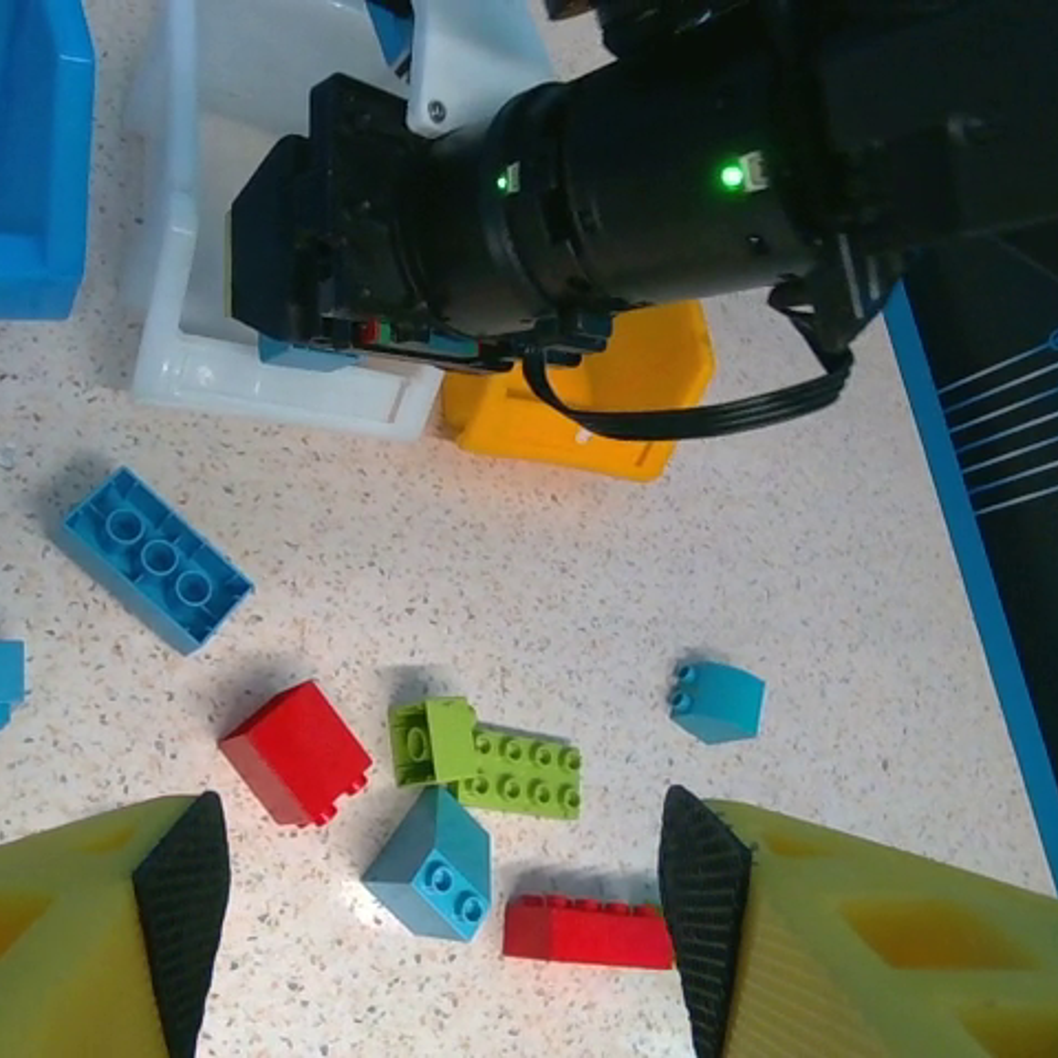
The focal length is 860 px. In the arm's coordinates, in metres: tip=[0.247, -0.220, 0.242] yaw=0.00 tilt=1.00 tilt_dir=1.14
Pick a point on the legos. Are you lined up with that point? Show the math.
Legos: at (307, 752)
Spot straight below the gripper: (51, 866)
Error right in the picture ≈ 0.072 m
Error up in the picture ≈ 0.039 m
Picture right, in the arm's axes = (cos(yaw), sin(yaw)) = (cos(0.00), sin(0.00)) = (1.000, 0.000)
Picture up, in the arm's axes = (-sin(yaw), cos(yaw)) = (0.000, 1.000)
Move = error right · picture right + error up · picture up = 0.072 · (1.000, 0.000) + 0.039 · (0.000, 1.000) = (0.072, 0.039) m
Goal = tip + move = (0.247, -0.220) + (0.072, 0.039) = (0.319, -0.181) m
Length of the move = √(0.072² + 0.039²) = 0.082 m
Lined up (within 0.02 m)? 0.082 ≥ 0.02, so no
